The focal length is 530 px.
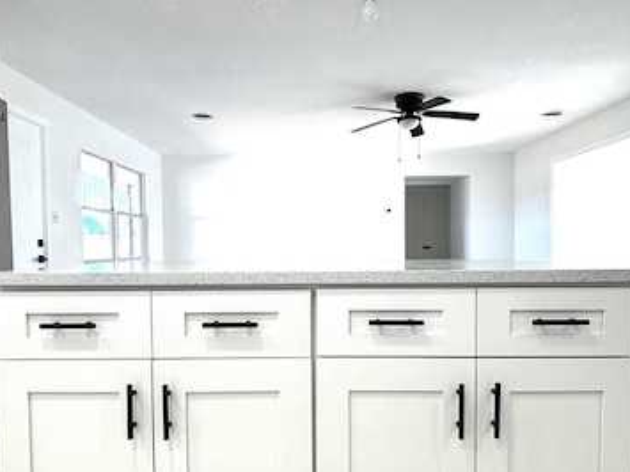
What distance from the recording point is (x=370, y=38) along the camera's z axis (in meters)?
3.76

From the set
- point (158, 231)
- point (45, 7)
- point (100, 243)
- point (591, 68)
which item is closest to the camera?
point (45, 7)

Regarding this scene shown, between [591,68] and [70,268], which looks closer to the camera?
[70,268]

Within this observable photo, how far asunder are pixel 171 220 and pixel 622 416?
7.92 meters

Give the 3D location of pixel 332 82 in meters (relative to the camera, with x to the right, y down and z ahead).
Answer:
(0.16, -1.35, 4.81)

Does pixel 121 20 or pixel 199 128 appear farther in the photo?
pixel 199 128

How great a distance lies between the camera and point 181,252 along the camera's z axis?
8.52 meters

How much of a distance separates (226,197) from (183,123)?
232 centimetres

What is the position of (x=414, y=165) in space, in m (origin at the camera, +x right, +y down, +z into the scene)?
(1.59, -1.11, 8.58)

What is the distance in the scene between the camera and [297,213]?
8.50m

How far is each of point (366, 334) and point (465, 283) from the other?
0.27 metres

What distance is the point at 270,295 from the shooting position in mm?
1317

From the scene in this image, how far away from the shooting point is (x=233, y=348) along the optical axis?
1318mm

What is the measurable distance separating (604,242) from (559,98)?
233 cm

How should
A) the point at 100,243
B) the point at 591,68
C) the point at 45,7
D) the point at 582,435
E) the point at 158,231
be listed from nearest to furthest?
1. the point at 582,435
2. the point at 45,7
3. the point at 591,68
4. the point at 100,243
5. the point at 158,231

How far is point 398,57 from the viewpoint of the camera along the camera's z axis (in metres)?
4.18

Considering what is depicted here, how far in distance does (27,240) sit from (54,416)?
134 inches

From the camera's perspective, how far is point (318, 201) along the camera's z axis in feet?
27.9

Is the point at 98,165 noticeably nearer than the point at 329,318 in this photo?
No

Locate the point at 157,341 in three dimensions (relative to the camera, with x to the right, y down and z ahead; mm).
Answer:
(-390, 263, 1314)

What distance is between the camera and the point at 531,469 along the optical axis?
50.6 inches

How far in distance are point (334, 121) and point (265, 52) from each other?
2.39m

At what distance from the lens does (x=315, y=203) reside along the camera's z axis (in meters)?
8.51
